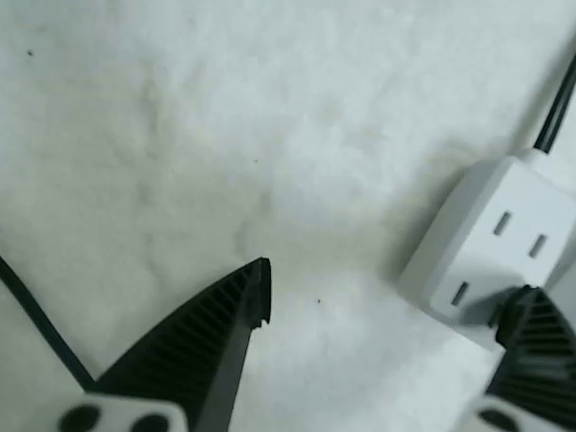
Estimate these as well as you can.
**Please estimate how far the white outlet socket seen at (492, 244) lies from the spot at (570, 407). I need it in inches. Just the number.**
2.0

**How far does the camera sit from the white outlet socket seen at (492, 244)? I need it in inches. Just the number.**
4.7

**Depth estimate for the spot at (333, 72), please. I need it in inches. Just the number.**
5.2

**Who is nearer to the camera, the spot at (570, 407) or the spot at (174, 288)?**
spot at (570, 407)

